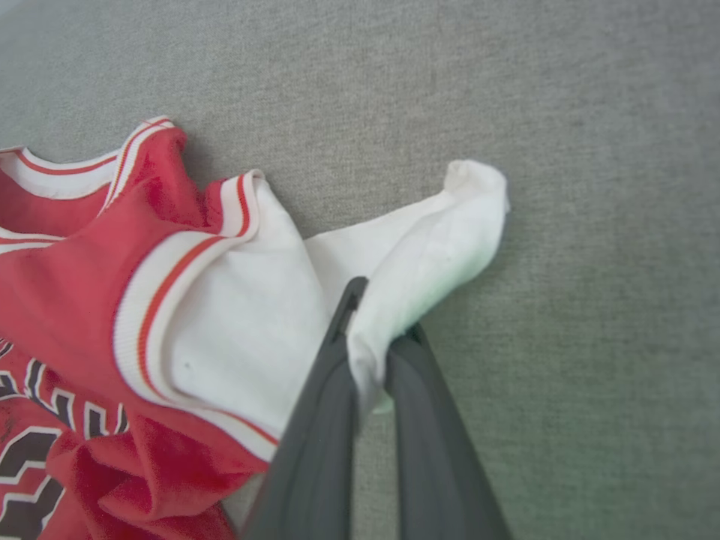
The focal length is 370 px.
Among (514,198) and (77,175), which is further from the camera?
(77,175)

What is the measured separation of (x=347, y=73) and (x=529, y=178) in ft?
0.274

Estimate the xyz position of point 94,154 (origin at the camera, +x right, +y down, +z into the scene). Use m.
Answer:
(-0.147, -0.064, 0.202)

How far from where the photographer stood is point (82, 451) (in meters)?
0.127

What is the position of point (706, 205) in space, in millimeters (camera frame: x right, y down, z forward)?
(100, -18, 98)

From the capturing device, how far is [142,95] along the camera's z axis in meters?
0.195

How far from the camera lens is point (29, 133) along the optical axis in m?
0.237

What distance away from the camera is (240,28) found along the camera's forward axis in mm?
177

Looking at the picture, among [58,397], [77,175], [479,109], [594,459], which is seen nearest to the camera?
[594,459]

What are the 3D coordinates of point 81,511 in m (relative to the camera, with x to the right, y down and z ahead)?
(-0.095, 0.083, 0.123)

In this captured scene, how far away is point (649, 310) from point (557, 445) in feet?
0.154

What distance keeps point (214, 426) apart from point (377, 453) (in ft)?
0.181

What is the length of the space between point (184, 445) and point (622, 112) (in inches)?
7.18

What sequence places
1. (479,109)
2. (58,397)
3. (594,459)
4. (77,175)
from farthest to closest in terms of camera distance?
(77,175)
(58,397)
(479,109)
(594,459)

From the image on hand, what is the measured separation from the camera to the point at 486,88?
0.125m

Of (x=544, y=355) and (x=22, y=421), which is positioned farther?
(x=22, y=421)

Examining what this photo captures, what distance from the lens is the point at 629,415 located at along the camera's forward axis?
9.8 centimetres

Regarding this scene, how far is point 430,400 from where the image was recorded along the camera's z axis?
0.065 metres

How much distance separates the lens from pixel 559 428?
0.104 meters

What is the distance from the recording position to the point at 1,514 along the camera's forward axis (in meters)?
0.155

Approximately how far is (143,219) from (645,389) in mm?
169

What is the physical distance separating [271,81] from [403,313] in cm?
13.1

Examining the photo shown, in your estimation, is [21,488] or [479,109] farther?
[21,488]
